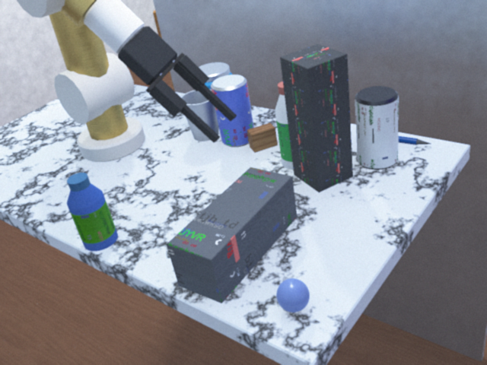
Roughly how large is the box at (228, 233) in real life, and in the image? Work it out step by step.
True size: about 20.9 cm
Edge pixels: (182, 287), (281, 174)
Size in the image = sqrt((281 - 182)^2 + (287 - 174)^2) = 150 px
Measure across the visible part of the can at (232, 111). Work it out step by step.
True size: about 13.2 cm
Edge pixels: (227, 75), (238, 146)
Size in the image = sqrt((238 - 227)^2 + (146 - 75)^2) = 72 px
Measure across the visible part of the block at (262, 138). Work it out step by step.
True size: about 4.2 cm
Edge pixels: (259, 126), (265, 148)
Size in the image = sqrt((265 - 259)^2 + (148 - 126)^2) = 23 px
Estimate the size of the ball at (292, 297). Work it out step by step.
True size: about 3.8 cm
Edge pixels: (292, 278), (292, 312)
Size in the image = 312 - 278 = 34 px
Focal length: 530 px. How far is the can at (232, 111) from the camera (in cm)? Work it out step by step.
Depth = focal length * true size / size in the image = 530 * 13.2 / 72 = 97.2 cm
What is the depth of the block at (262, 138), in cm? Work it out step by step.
Depth = focal length * true size / size in the image = 530 * 4.2 / 23 = 96.8 cm
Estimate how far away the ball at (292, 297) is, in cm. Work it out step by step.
Depth = focal length * true size / size in the image = 530 * 3.8 / 34 = 59.2 cm
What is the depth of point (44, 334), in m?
1.849
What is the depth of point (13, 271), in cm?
218.3
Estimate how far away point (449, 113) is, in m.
1.165
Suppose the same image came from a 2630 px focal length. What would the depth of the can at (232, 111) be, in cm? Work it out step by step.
Depth = focal length * true size / size in the image = 2630 * 13.2 / 72 = 482.2 cm
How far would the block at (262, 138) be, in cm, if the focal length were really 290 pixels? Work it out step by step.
Depth = focal length * true size / size in the image = 290 * 4.2 / 23 = 53.0 cm
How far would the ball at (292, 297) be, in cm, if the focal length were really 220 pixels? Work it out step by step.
Depth = focal length * true size / size in the image = 220 * 3.8 / 34 = 24.6 cm
